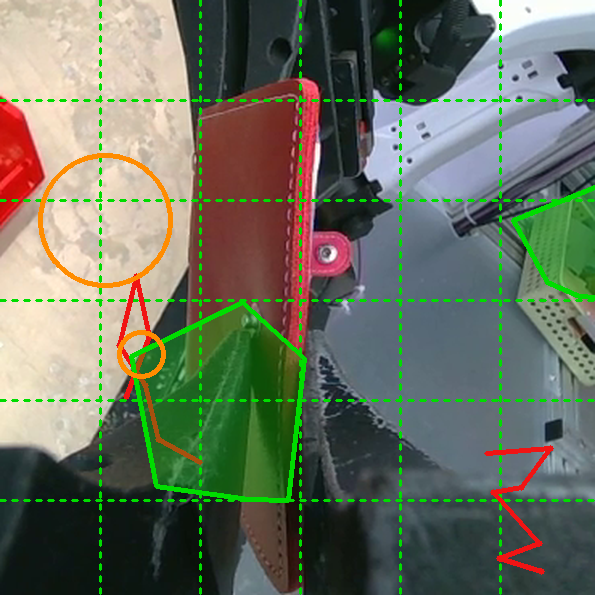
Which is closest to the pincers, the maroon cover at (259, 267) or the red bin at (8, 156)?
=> The maroon cover
